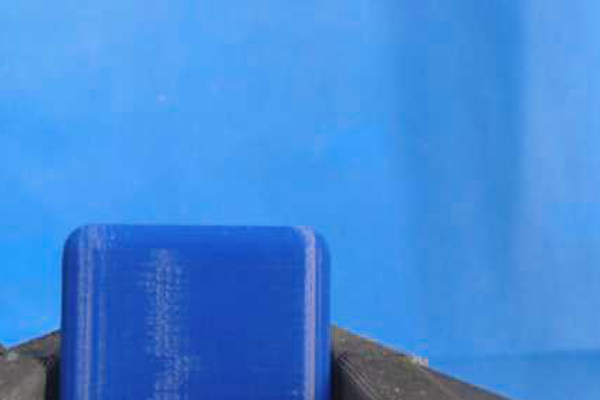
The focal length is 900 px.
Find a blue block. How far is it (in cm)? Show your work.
Location: (196, 373)
Endpoints: (63, 366), (328, 368)
Size in pixels = √((328 - 63)² + (368 - 366)²) = 265 px
Actual size ≈ 3.9 cm
Depth = focal length × actual size / size in pixels = 900 × 3.9 / 265 = 13.2 cm
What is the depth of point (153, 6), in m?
0.432
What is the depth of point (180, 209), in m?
0.417
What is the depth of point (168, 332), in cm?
13.1
